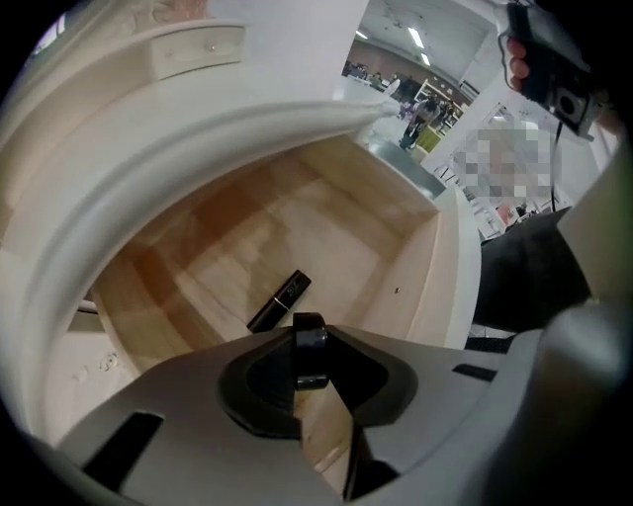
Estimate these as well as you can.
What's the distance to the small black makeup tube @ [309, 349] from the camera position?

8.9 cm

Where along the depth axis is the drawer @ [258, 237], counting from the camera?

16.7 cm

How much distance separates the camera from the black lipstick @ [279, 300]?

13.7 cm

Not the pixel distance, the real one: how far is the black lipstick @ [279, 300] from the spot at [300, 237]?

7.9 cm

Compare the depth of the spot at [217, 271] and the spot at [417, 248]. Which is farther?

the spot at [417, 248]

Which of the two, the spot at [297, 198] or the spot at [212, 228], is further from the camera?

the spot at [297, 198]

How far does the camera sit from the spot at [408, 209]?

18.2 cm

